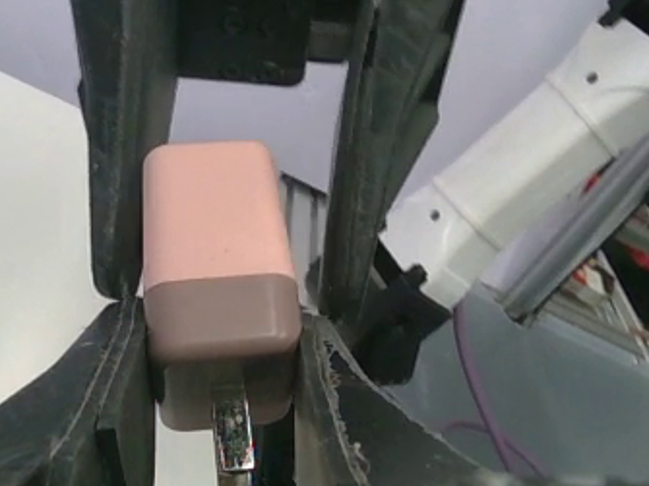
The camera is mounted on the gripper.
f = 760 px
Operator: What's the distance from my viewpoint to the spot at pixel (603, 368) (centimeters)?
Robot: 87.7 cm.
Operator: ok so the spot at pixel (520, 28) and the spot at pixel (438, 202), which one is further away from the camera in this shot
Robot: The spot at pixel (520, 28).
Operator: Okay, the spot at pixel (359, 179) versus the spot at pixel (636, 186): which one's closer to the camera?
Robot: The spot at pixel (359, 179).
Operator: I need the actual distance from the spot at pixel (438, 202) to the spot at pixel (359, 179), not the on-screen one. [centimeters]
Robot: 33.7 cm.
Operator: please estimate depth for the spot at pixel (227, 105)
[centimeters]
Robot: 75.4 cm.
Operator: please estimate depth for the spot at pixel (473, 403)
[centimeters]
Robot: 68.5 cm.
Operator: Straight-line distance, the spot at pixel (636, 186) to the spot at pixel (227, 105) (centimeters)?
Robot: 38.8 cm.
